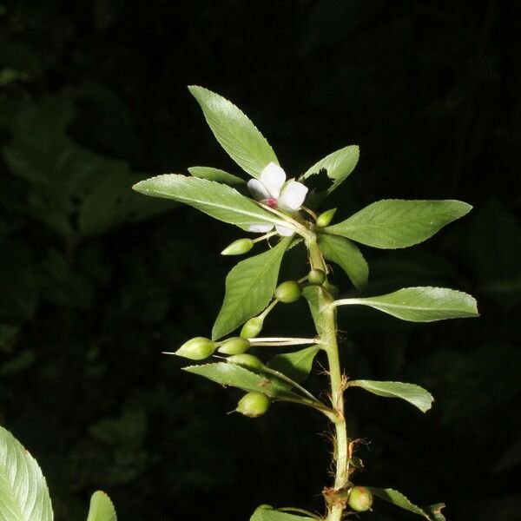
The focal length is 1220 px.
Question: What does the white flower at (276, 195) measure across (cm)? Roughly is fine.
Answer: 2 cm

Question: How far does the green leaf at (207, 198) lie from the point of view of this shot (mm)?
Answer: 320 mm

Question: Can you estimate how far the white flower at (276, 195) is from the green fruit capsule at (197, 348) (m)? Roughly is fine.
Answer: 0.05 m

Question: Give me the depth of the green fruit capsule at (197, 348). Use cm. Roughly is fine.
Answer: 32 cm

